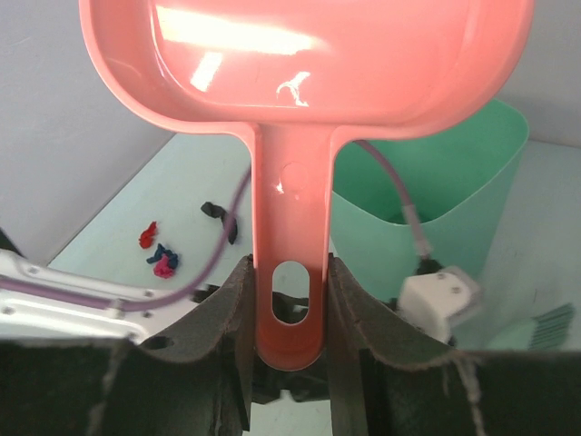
Distance between the pink plastic dustpan @ x=299, y=74 and pixel x=277, y=337 please
I need it in centimeters.
Around 9.6cm
Distance between pixel x=336, y=140 and pixel x=409, y=233 please
I need it in centimeters.
Around 26.6cm
Distance between pixel x=532, y=35 and pixel x=392, y=285 please
I need it in centimeters.
Around 44.4cm
Distance between pixel x=361, y=368 and pixel x=571, y=232 please
I need it in centimeters.
Around 66.3cm
